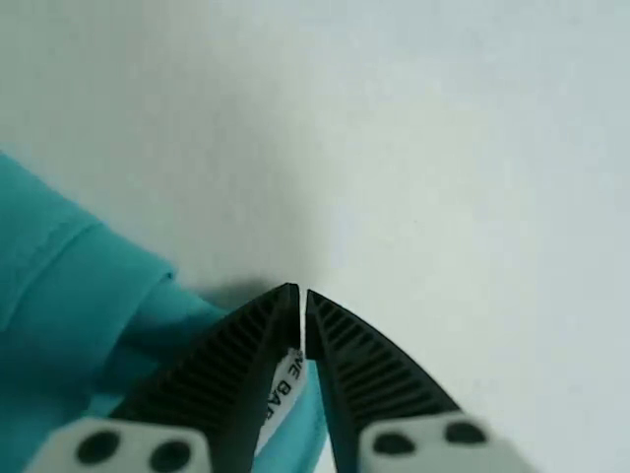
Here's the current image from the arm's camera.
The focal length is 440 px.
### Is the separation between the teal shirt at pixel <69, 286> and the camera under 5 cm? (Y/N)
N.

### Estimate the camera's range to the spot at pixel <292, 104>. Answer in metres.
About 0.128 m.

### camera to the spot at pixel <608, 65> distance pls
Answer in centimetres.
About 16.4 cm.

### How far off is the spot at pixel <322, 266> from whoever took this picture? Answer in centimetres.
About 13.5 cm.

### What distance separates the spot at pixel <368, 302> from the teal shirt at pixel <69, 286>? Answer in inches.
About 3.3 in.

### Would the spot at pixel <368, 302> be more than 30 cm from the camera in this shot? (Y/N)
N.

